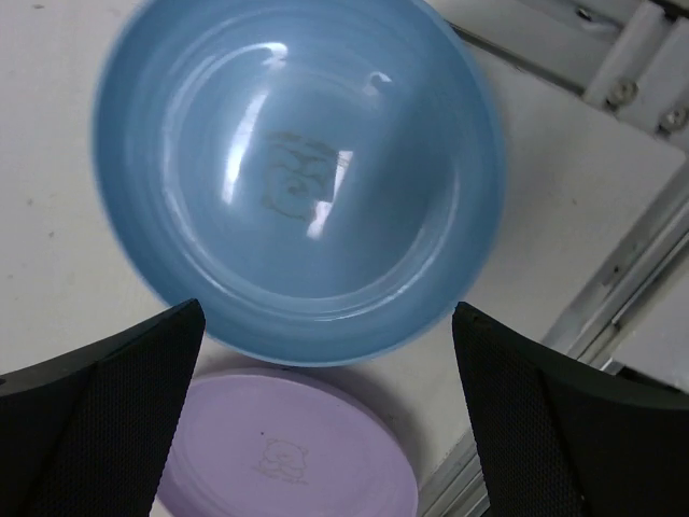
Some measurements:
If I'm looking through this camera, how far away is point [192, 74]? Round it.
20 cm.
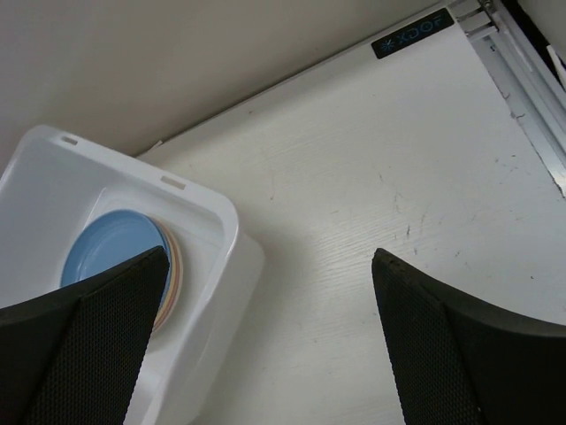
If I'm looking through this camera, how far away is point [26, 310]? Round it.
8 cm.
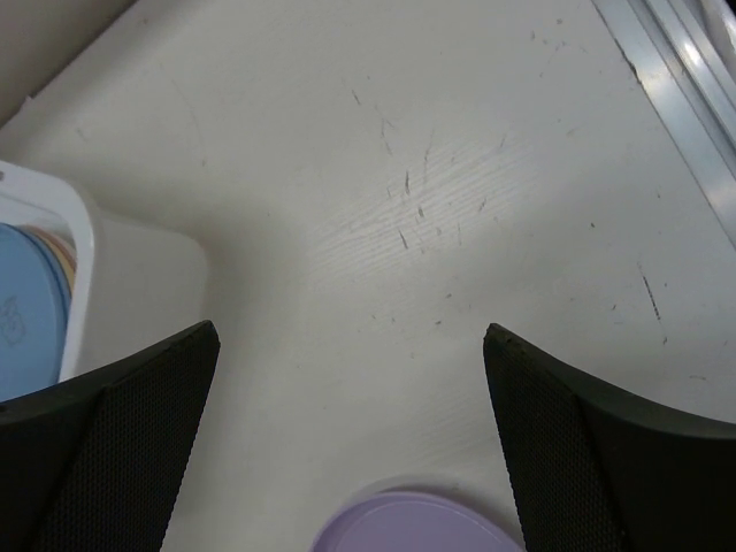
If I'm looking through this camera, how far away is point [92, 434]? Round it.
8 cm.
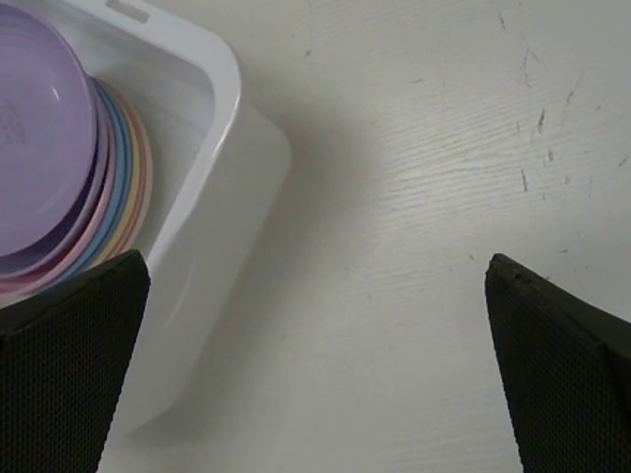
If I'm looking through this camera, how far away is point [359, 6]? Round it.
45 cm.
